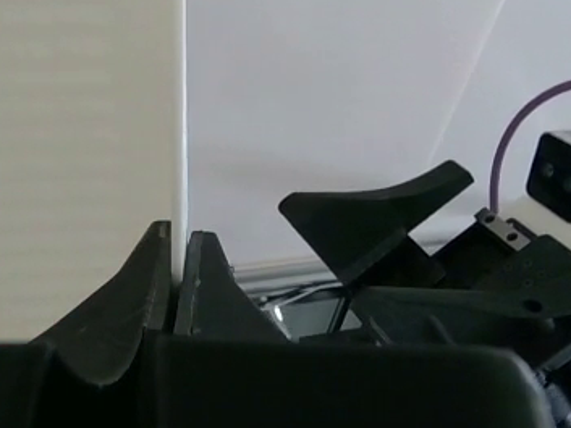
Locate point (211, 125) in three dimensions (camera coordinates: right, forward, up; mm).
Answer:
(-80, 671, 95)

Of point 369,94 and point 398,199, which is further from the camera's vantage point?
point 369,94

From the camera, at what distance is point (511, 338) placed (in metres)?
0.297

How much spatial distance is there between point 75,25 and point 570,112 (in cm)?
74.0

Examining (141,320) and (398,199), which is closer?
(141,320)

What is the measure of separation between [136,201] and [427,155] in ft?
2.039

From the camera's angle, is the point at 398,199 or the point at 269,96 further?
the point at 269,96

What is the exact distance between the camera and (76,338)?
0.081 meters

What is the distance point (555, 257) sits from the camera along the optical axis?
1.110 ft

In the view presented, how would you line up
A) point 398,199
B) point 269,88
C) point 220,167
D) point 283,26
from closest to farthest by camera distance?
point 398,199
point 283,26
point 269,88
point 220,167

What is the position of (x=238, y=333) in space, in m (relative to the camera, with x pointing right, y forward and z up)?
(-0.006, 0.085, -0.016)

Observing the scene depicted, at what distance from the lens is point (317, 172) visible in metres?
0.759

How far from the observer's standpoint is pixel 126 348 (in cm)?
7.8

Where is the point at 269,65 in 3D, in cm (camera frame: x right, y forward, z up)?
(-1.7, 63.4, 15.0)

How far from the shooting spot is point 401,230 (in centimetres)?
39.2

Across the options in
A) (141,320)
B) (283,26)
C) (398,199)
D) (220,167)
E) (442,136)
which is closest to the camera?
(141,320)

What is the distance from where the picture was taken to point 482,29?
2.203ft

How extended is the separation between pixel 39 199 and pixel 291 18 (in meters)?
0.452

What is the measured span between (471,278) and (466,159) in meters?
0.459

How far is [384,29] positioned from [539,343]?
1.365 ft

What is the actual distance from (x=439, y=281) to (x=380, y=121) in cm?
38.1

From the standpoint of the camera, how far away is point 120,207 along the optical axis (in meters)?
0.201

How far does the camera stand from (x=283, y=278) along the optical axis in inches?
34.10
